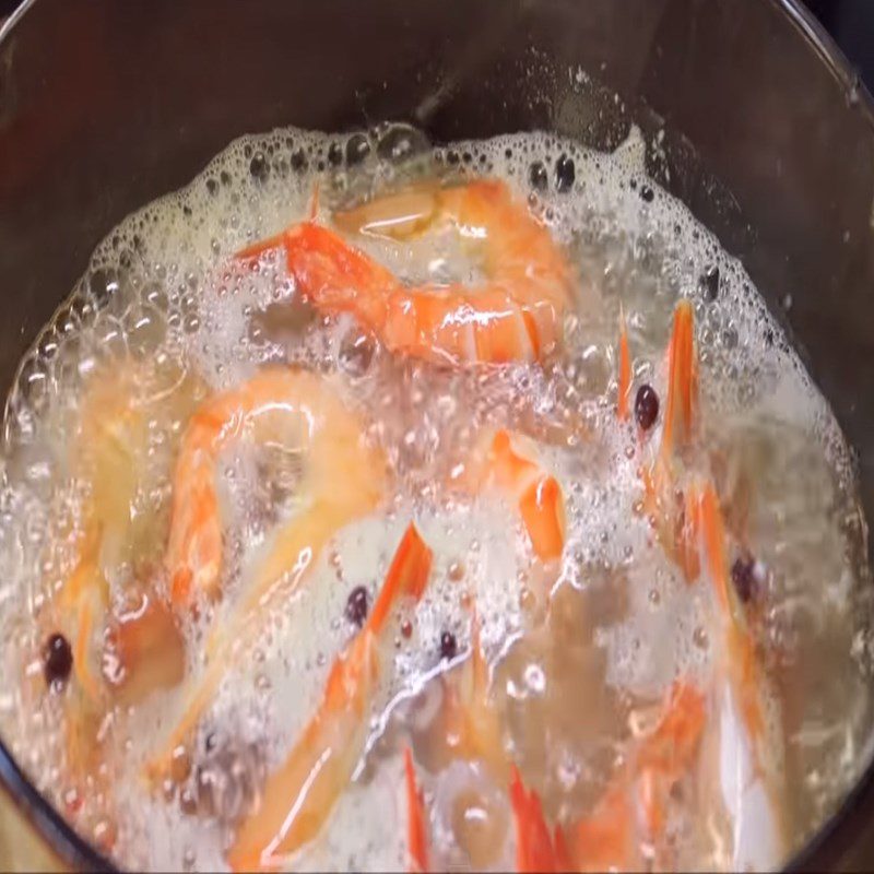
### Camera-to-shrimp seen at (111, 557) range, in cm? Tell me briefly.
About 33.9 cm from the camera.

